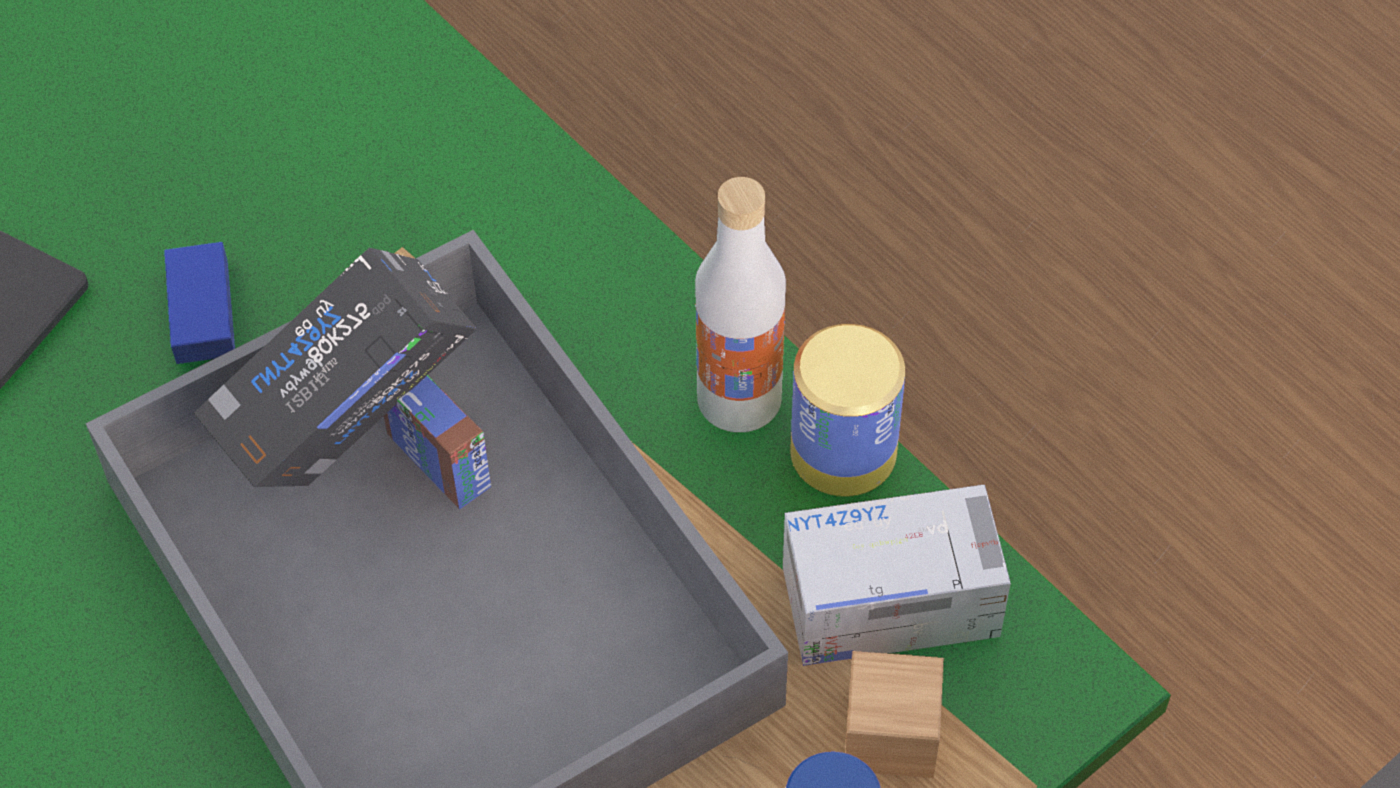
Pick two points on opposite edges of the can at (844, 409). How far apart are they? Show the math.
Real size ≈ 7.2 cm
Edges: (792, 406), (900, 413)
Size in the image = √((900 - 792)² + (413 - 406)²) = 108 px
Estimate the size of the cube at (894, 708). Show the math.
Real size ≈ 7.8 cm
Edges: (889, 774), (899, 655)
Size in the image = √((899 - 889)² + (774 - 655)²) = 119 px
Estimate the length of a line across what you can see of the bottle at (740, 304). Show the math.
Real size ≈ 5.8 cm
Edges: (696, 304), (784, 304)
Size in the image = 784 - 696 = 88 px
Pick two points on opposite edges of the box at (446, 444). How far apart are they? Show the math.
Real size ≈ 9.1 cm
Edges: (401, 397), (488, 488)
Size in the image = √((488 - 401)² + (488 - 397)²) = 126 px
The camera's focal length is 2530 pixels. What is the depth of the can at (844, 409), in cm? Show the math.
Distance from the camera = focal length × real size / size in the image = 2530 × 7.2 / 108 = 168.7 cm
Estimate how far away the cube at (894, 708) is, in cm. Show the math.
Distance from the camera = focal length × real size / size in the image = 2530 × 7.8 / 119 = 165.8 cm
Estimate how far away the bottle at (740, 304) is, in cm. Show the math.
Distance from the camera = focal length × real size / size in the image = 2530 × 5.8 / 88 = 166.8 cm
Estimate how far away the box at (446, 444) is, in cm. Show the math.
Distance from the camera = focal length × real size / size in the image = 2530 × 9.1 / 126 = 182.7 cm
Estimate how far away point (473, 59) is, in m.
1.98
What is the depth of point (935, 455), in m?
2.76
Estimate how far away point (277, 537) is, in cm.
173.6
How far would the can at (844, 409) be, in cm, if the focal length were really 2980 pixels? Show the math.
Distance from the camera = focal length × real size / size in the image = 2980 × 7.2 / 108 = 198.7 cm
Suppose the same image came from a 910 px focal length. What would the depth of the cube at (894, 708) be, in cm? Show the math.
Distance from the camera = focal length × real size / size in the image = 910 × 7.8 / 119 = 59.6 cm
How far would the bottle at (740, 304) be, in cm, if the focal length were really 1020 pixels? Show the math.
Distance from the camera = focal length × real size / size in the image = 1020 × 5.8 / 88 = 67.2 cm
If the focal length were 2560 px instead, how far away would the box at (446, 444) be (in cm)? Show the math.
Distance from the camera = focal length × real size / size in the image = 2560 × 9.1 / 126 = 184.9 cm
